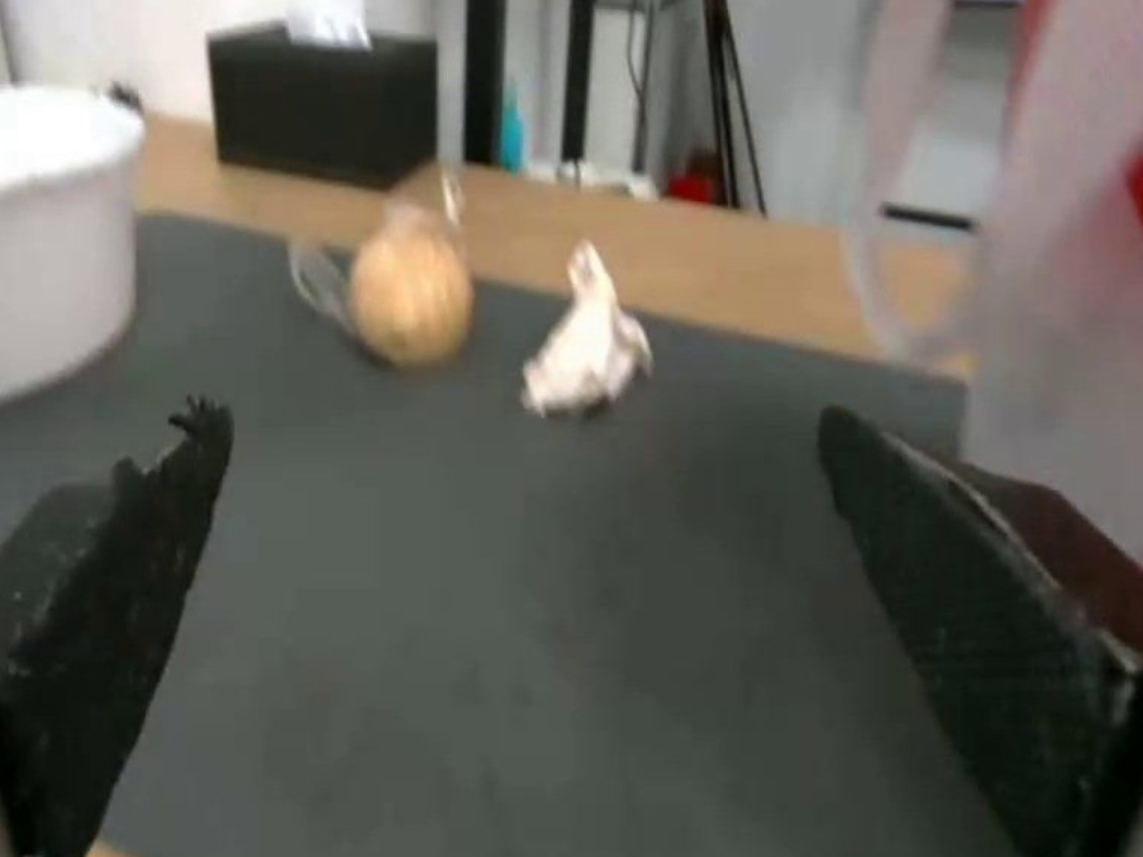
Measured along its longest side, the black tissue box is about 22.8 centimetres.
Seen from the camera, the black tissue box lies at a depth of 70.3 centimetres.
